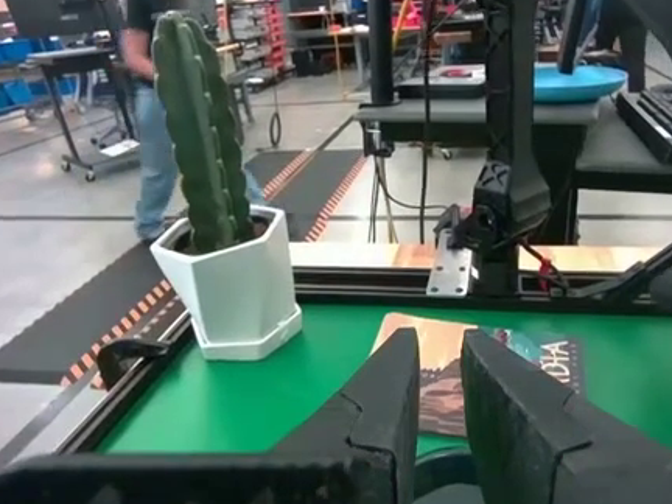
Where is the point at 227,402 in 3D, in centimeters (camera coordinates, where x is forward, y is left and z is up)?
(52.6, 10.8, -15.4)

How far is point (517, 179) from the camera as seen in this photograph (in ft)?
1.72

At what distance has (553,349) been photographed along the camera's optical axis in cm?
51.2

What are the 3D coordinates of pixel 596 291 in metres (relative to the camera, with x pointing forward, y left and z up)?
(0.561, -0.308, -0.047)

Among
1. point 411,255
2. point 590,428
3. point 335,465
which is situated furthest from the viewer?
point 411,255

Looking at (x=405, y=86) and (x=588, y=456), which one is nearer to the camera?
(x=588, y=456)

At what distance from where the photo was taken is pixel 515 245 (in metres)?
0.58

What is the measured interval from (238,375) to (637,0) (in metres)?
0.51

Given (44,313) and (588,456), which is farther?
(44,313)

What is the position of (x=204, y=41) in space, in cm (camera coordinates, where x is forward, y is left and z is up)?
(50.0, 12.3, 20.1)

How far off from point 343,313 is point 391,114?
52.3cm

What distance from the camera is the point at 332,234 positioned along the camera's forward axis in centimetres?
292.6

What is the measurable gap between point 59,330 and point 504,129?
2.46 meters

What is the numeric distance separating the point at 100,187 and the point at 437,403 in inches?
175.52

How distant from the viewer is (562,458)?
5.4cm

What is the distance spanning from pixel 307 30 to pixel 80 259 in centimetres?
391.4

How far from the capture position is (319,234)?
115.93 inches

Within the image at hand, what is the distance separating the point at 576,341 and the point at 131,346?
1.608ft

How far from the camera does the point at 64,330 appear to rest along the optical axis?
8.033 ft

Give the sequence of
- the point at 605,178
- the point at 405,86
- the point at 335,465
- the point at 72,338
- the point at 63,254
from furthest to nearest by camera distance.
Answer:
the point at 63,254
the point at 72,338
the point at 405,86
the point at 605,178
the point at 335,465

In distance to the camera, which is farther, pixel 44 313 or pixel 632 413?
pixel 44 313

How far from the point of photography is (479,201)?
55.8 cm

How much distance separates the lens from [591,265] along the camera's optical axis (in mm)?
651
